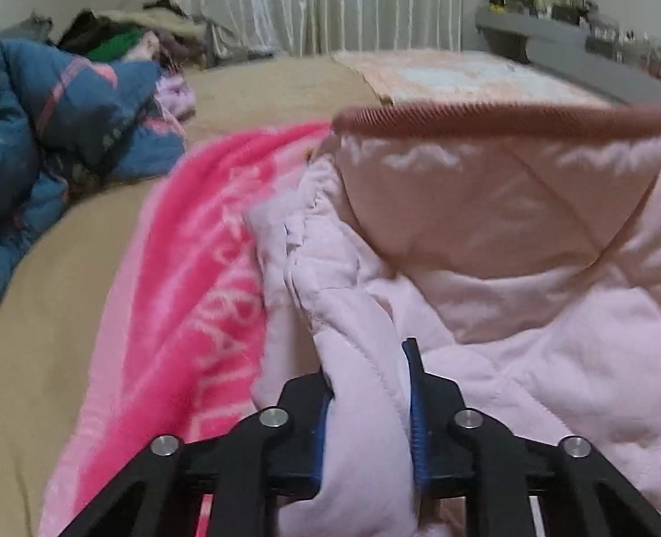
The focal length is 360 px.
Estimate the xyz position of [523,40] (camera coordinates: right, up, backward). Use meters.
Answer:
(1.331, 1.649, -1.903)

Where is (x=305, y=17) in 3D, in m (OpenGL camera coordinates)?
(-0.217, 1.695, -1.994)

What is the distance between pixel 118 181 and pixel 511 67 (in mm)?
1334

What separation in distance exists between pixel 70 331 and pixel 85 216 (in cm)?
25.3

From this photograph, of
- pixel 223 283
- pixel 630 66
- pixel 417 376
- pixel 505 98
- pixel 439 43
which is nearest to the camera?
pixel 417 376

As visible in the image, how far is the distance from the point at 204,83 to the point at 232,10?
4.815ft

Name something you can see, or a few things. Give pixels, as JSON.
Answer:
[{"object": "pink quilted jacket", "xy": [572, 313]}, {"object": "bright pink blanket", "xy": [177, 313]}]

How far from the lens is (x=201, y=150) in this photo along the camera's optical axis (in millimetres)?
462

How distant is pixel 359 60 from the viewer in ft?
3.778

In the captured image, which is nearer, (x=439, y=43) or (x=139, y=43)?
(x=139, y=43)

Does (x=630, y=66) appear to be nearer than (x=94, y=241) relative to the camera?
No

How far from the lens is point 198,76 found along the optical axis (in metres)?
1.218

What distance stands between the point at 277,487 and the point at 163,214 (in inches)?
14.55

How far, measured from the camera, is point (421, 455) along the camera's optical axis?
6.7cm

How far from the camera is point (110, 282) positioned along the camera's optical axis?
34.0cm

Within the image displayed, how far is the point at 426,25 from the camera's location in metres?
2.187

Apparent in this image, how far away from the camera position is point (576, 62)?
1.397 meters

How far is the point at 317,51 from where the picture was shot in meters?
2.186
